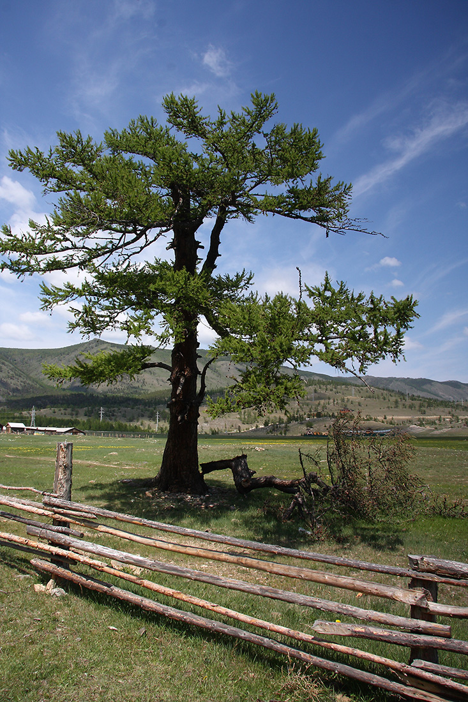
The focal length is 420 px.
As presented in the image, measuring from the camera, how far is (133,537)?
6.32m

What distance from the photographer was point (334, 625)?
13.6ft

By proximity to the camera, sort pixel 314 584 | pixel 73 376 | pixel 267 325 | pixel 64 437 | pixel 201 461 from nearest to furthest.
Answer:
pixel 314 584, pixel 267 325, pixel 73 376, pixel 201 461, pixel 64 437

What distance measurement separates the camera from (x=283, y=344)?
30.3 ft

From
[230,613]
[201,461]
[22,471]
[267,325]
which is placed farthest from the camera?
[201,461]

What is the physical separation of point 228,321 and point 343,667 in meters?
7.64

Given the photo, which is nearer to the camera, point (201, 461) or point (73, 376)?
point (73, 376)

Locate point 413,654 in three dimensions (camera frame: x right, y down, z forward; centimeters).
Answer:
(182, 308, 423)

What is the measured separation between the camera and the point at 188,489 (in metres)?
15.2

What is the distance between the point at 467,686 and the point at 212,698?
2.31 metres

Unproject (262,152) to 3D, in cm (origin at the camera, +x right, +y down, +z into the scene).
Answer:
(88, -611, 1282)

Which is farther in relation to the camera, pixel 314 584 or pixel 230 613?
pixel 314 584

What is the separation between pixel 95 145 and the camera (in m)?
13.5

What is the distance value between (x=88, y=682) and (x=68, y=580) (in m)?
2.59

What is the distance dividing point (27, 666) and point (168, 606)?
1621mm

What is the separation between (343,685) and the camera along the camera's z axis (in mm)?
4312

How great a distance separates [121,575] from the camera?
5.98 meters

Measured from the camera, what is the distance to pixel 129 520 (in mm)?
6703

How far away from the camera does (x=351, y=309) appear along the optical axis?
10.2 metres

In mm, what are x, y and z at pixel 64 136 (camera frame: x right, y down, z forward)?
(-5210, -6572, 12797)

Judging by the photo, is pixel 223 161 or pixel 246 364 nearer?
pixel 246 364

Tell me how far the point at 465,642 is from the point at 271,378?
20.6ft

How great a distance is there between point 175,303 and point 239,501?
728cm
